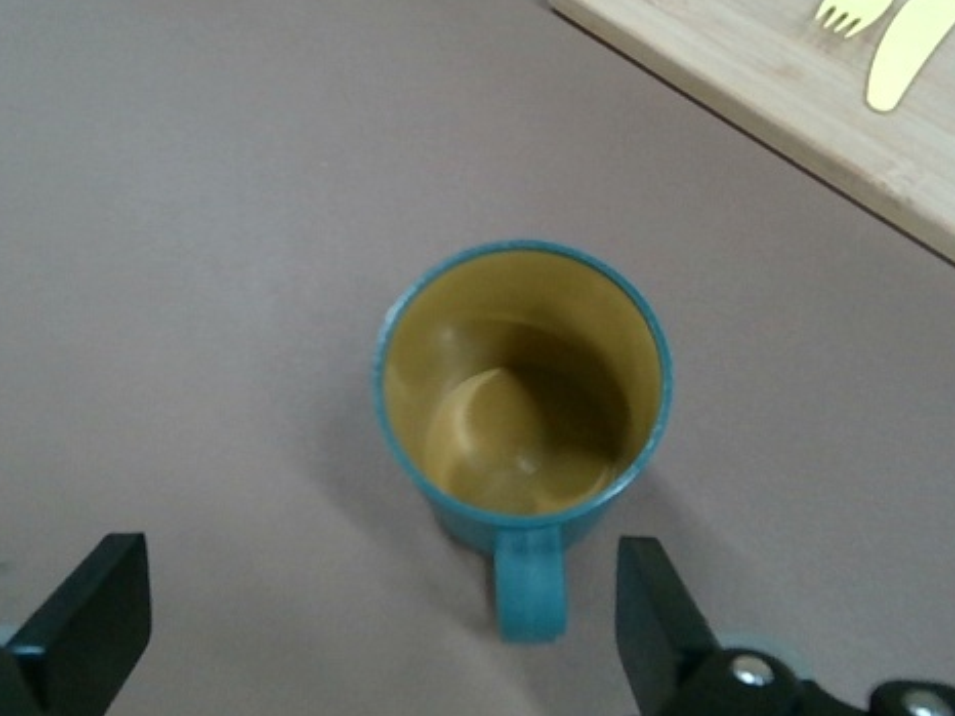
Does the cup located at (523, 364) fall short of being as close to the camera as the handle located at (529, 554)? Yes
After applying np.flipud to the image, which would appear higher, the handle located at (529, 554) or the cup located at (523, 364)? The handle
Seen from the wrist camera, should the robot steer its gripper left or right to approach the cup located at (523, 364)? Right
